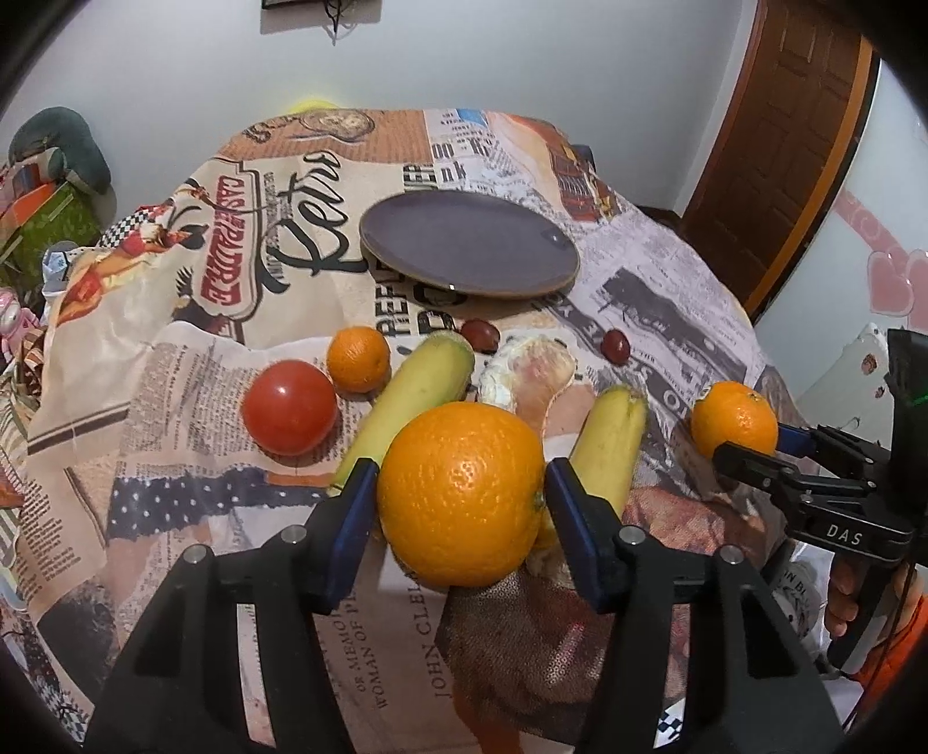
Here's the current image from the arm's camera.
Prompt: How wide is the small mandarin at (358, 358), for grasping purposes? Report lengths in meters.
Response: 0.036m.

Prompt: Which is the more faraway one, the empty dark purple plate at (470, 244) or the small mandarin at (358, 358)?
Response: The empty dark purple plate.

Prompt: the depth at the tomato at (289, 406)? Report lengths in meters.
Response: 0.151m.

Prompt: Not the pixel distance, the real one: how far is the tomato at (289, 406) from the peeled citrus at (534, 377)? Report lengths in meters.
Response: 0.134m.

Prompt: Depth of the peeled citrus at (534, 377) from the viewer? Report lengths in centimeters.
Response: 20.6cm.

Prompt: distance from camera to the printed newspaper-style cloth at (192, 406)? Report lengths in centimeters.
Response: 16.2cm.

